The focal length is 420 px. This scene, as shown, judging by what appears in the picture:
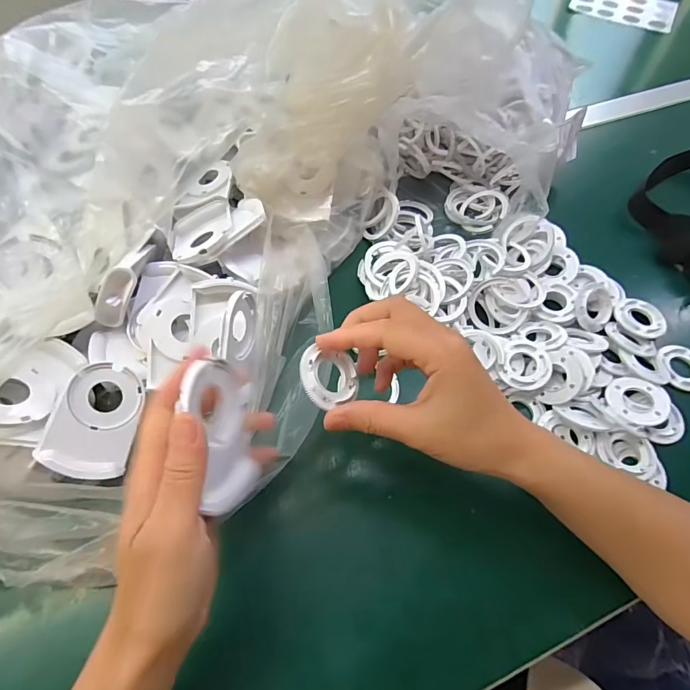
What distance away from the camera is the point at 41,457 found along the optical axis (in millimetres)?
279

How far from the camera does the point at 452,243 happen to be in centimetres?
41.6

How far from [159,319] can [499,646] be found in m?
0.34

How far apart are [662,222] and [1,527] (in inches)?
24.55

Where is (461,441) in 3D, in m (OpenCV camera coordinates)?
(0.067, 0.056, 0.244)

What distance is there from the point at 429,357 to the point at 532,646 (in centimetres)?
20.3

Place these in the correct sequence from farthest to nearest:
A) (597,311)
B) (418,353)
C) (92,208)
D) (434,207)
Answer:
(434,207), (597,311), (92,208), (418,353)

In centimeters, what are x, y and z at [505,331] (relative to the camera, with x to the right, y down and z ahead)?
(14.6, -1.2, 38.3)

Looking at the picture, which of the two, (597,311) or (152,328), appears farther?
(597,311)

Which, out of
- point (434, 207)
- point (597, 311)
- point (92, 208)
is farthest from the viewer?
point (434, 207)

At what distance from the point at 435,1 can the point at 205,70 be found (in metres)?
0.19

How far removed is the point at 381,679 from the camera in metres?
0.26

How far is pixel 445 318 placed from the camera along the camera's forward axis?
1.208ft

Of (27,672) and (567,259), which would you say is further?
(567,259)

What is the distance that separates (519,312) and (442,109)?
7.52 inches

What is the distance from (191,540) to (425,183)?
445 mm

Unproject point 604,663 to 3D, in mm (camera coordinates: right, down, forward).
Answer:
(516, 634, 837)

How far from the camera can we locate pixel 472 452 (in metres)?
0.24

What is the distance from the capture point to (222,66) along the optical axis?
0.34m

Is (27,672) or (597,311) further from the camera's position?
(597,311)

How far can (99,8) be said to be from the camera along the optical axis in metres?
0.52

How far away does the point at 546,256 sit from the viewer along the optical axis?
0.40 metres

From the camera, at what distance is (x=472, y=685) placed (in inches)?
10.18
